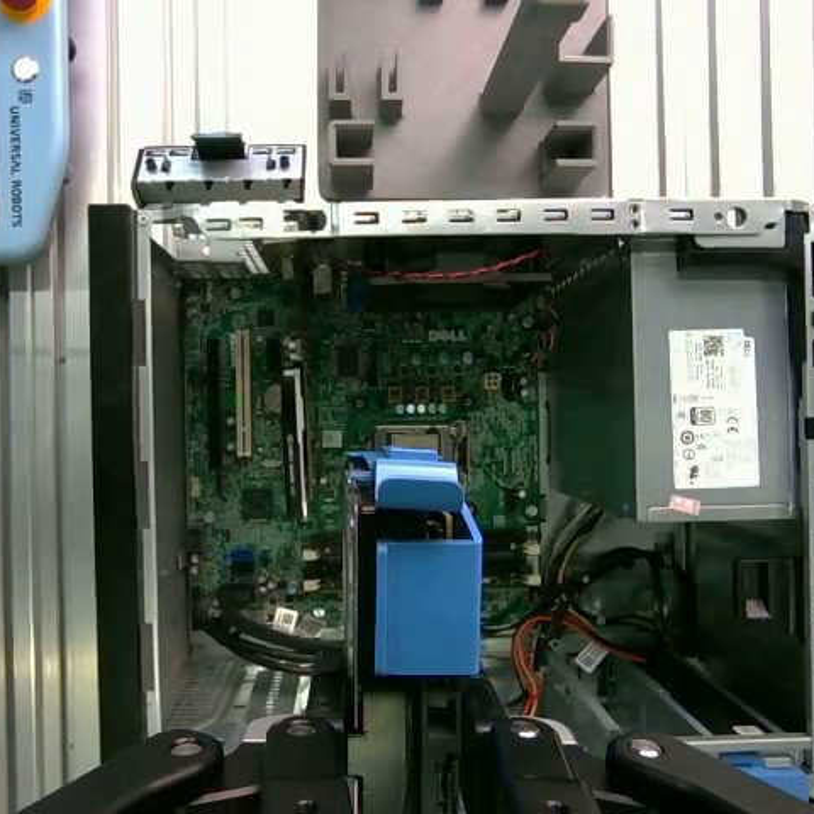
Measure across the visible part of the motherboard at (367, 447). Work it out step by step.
Real size ≈ 24.2 cm
Edges: (189, 447), (540, 447)
Apparent size = 540 - 189 = 351 px
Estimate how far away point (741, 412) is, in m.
0.325
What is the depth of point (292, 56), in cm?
48.2
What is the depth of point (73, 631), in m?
0.477
